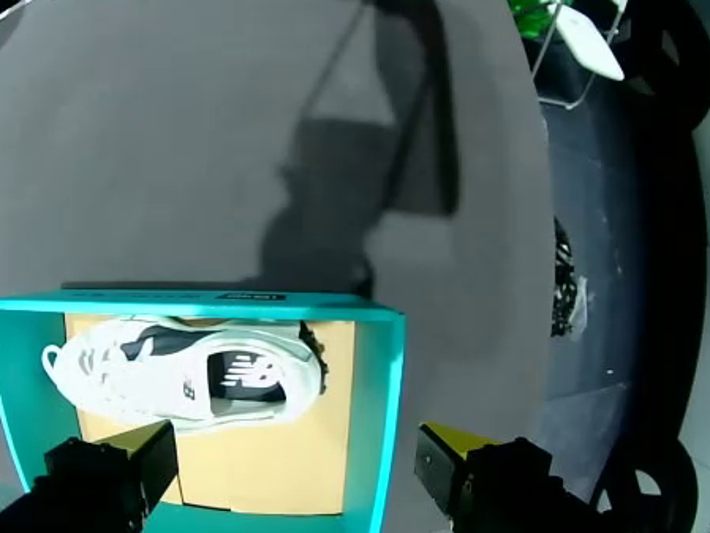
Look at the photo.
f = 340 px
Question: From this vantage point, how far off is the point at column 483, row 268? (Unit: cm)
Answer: Around 38.9 centimeters

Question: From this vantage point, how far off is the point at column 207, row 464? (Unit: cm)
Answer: Around 32.0 centimeters

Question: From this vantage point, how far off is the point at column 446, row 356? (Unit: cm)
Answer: Around 37.9 centimeters

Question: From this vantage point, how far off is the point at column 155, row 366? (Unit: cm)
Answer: Around 23.2 centimeters

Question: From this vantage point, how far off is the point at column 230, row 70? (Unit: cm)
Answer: Around 33.8 centimeters

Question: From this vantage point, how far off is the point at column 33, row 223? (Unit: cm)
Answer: Around 28.6 centimeters

